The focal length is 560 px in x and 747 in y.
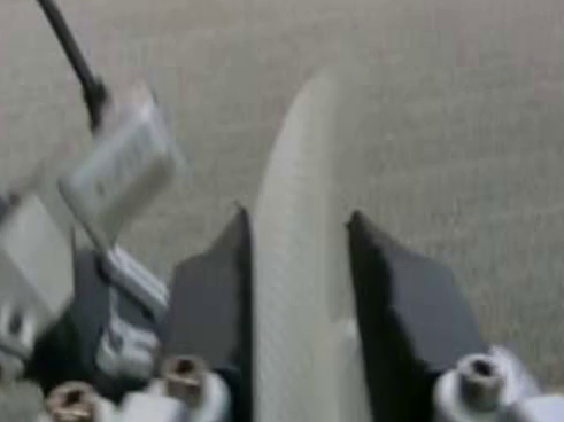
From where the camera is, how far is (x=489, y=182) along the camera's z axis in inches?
36.71

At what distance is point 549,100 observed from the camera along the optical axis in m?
1.123

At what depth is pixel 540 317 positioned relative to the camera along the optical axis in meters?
0.711

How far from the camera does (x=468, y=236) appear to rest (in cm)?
83.9

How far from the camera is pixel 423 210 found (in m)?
0.897

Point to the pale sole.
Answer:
(300, 306)

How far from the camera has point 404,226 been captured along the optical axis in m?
0.871

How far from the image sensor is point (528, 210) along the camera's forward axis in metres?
0.872
